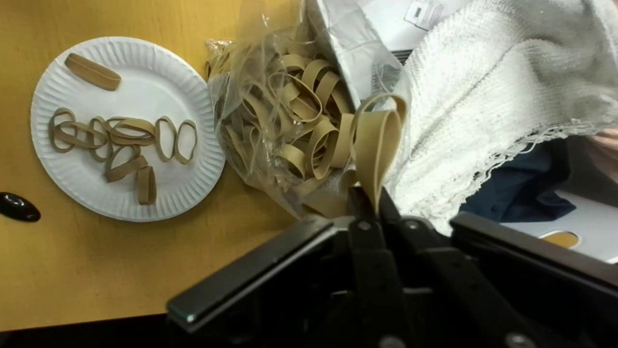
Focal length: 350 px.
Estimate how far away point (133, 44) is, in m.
0.395
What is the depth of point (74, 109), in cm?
42.0
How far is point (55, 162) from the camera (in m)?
0.434
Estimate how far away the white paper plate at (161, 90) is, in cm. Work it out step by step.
True size ≈ 22.6 cm
Opposite edges: (100, 37), (146, 221)
Size in the image = sqrt((146 - 100)^2 + (221 - 37)^2) = 190 px
Distance from the camera = focal length * true size / size in the image = 350 * 22.6 / 190 = 41.6 cm
